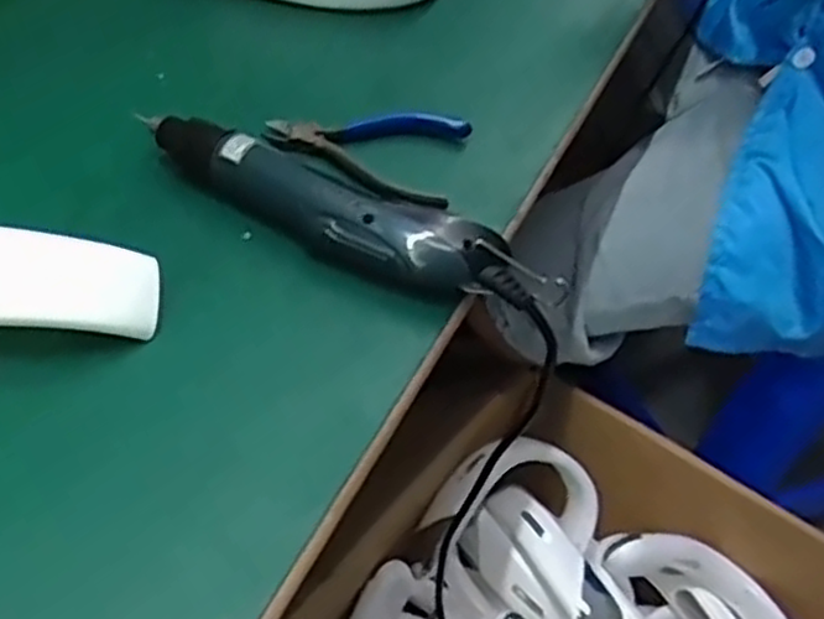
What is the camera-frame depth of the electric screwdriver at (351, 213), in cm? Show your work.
Opposite edges: (157, 143), (564, 286)
Real size across the line of sight ≈ 22.8 cm
Size in the image = √((564 − 157)² + (286 − 143)²) = 431 px
Focal length ≈ 870 px
Distance from the camera = focal length × real size / size in the image = 870 × 22.8 / 431 = 46.0 cm
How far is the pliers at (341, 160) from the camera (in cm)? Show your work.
Opposite edges: (266, 121), (472, 129)
Real size across the line of sight ≈ 12.5 cm
Size in the image = √((472 − 266)² + (129 − 121)²) = 206 px
Distance from the camera = focal length × real size / size in the image = 870 × 12.5 / 206 = 52.8 cm
